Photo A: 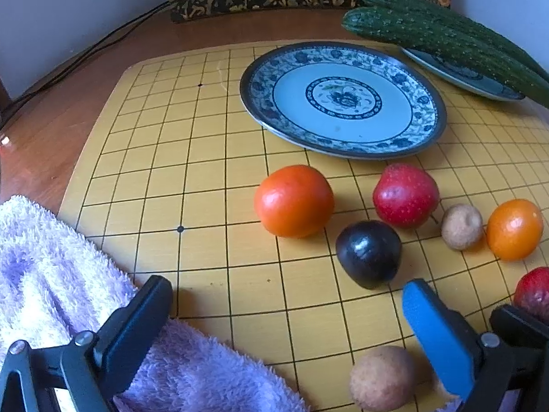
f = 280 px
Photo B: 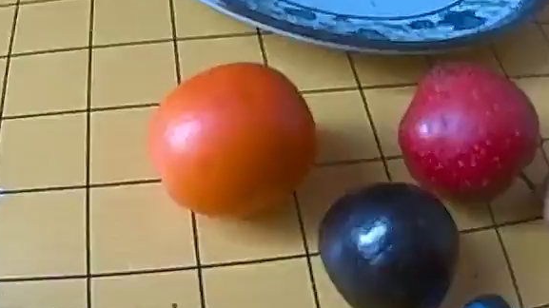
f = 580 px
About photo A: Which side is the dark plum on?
Right

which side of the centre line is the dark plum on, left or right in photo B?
Right

